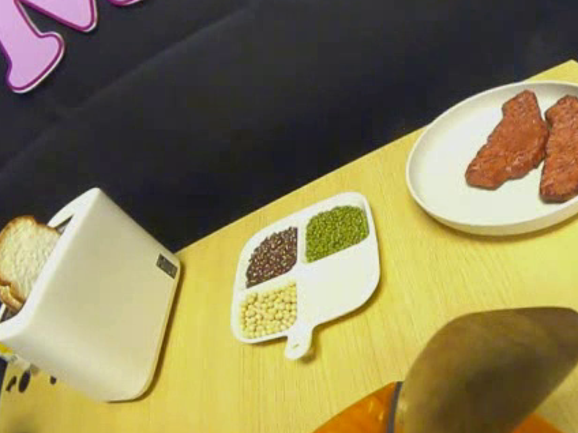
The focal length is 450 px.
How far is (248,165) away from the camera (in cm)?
63.8

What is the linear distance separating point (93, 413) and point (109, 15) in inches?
21.85

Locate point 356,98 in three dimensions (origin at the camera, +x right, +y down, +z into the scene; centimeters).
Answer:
(8.9, -18.7, 58.8)

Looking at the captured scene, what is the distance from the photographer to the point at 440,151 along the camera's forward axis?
0.420 m

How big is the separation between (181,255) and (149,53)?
1.007ft

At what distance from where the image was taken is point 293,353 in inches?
13.25

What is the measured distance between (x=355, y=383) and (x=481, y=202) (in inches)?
7.81

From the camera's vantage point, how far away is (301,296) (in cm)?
38.0

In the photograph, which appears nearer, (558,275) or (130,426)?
(558,275)

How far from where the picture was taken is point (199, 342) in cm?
44.0

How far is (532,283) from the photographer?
266 millimetres

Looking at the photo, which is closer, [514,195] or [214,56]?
[514,195]

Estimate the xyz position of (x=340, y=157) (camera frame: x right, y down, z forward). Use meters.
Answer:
(0.074, -0.100, 0.643)

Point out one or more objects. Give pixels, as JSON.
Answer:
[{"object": "wooden spoon", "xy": [481, 395]}]

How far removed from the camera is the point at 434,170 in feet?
1.333

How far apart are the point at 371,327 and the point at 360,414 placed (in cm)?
21.8

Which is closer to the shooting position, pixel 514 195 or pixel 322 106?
pixel 514 195

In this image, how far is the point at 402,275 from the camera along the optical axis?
346mm
